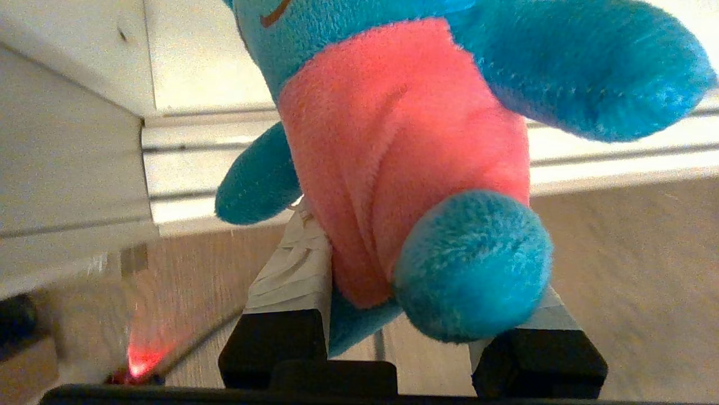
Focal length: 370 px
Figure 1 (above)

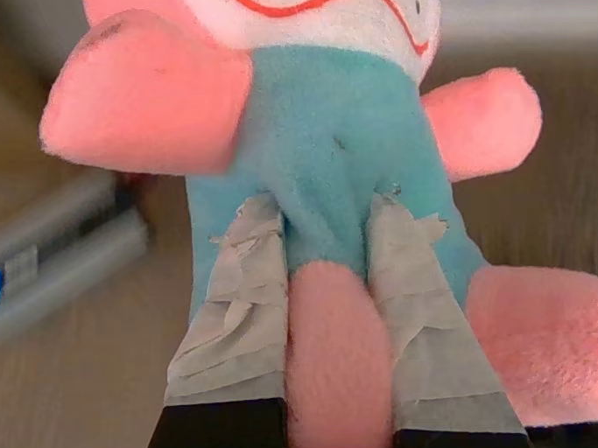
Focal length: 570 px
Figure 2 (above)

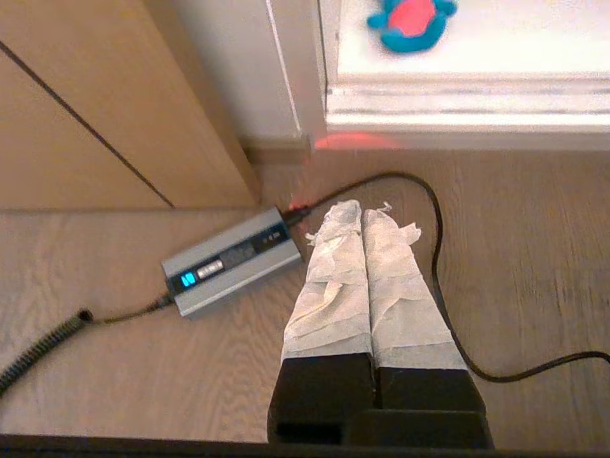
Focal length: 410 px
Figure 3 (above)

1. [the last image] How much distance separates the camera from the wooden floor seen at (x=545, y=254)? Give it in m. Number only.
0.659
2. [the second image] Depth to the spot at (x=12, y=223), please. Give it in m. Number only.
0.659
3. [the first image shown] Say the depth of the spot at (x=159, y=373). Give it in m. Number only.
0.366
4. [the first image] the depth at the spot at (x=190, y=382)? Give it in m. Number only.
0.378
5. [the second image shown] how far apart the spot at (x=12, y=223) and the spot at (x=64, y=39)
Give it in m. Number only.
0.229
